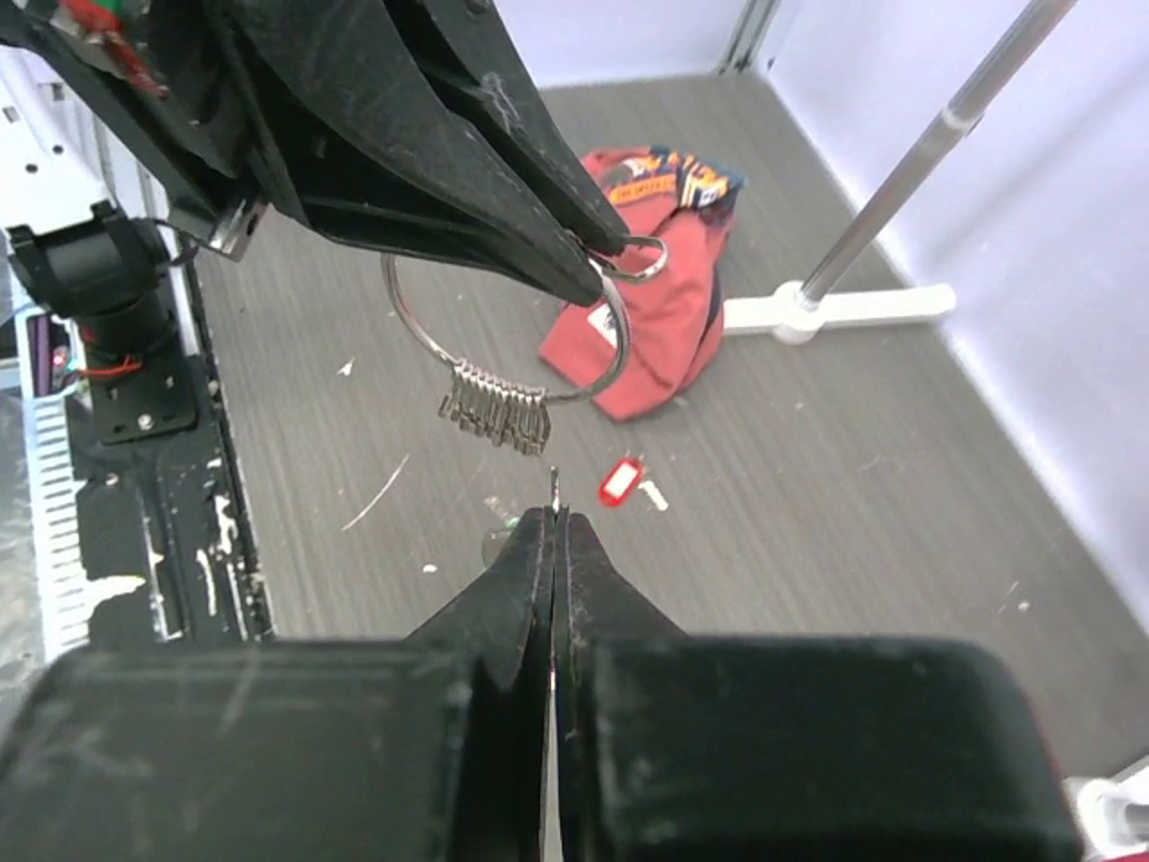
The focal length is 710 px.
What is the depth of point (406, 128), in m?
0.13
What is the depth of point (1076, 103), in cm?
60.4
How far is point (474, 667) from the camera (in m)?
0.04
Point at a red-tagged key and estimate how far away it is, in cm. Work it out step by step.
Position in the image: (620, 482)
Edges: (600, 502), (641, 461)
Apparent size = √((641 - 600)² + (502 - 461)²) = 58 px
Physical size ≈ 5.2 cm
Depth = focal length · physical size / apparent size = 710 · 5.2 / 58 = 63.7 cm
